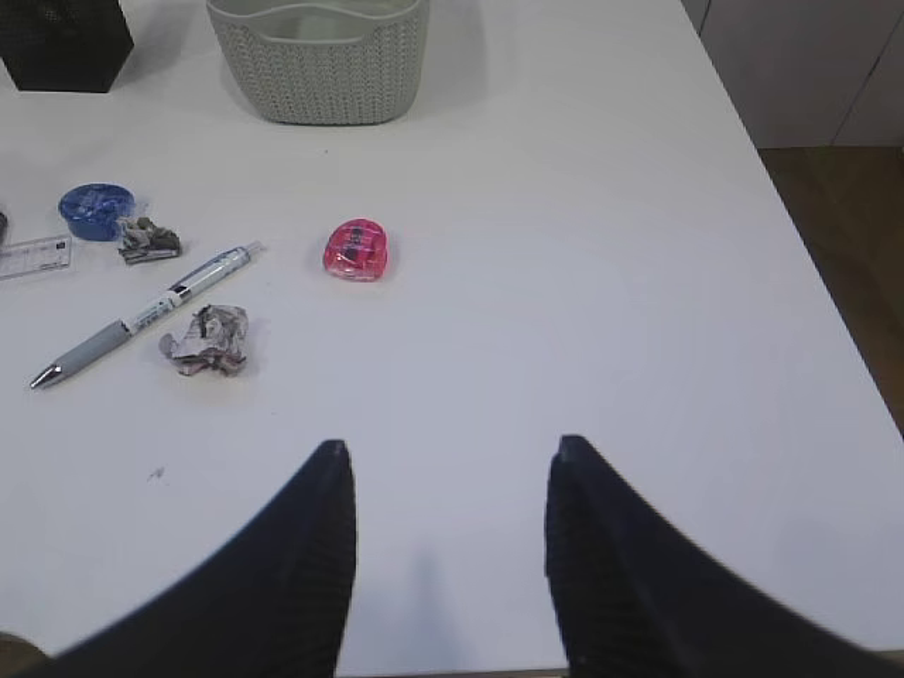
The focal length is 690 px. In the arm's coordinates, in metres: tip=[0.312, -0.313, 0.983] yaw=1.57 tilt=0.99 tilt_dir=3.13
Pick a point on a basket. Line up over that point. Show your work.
Basket: at (328, 62)
Spot straight below the gripper: (431, 639)
Error right in the picture: about -0.069 m
Error up in the picture: about 0.355 m
Picture right, in the arm's axes = (cos(yaw), sin(yaw)) = (cos(1.57), sin(1.57)) = (0.001, 1.000)
Picture up, in the arm's axes = (-sin(yaw), cos(yaw)) = (-1.000, 0.001)
Move = error right * picture right + error up * picture up = -0.069 * (0.001, 1.000) + 0.355 * (-1.000, 0.001) = (-0.355, -0.069) m
Target = tip + move = (0.312, -0.313) + (-0.355, -0.069) = (-0.043, -0.382) m
Distance to move = sqrt((-0.355)^2 + (-0.069)^2) = 0.362 m
Lined up already (within 0.02 m)? 0.362 >= 0.02, so no
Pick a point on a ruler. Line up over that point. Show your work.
Ruler: at (48, 253)
Spot straight below the gripper: (431, 639)
Error right in the picture: about -0.234 m
Error up in the picture: about 0.223 m
Picture right, in the arm's axes = (cos(yaw), sin(yaw)) = (cos(1.57), sin(1.57)) = (0.001, 1.000)
Picture up, in the arm's axes = (-sin(yaw), cos(yaw)) = (-1.000, 0.001)
Move = error right * picture right + error up * picture up = -0.234 * (0.001, 1.000) + 0.223 * (-1.000, 0.001) = (-0.223, -0.234) m
Target = tip + move = (0.312, -0.313) + (-0.223, -0.234) = (0.089, -0.547) m
Distance to move = sqrt((-0.223)^2 + (-0.234)^2) = 0.323 m
Lined up already (within 0.02 m)? 0.323 >= 0.02, so no
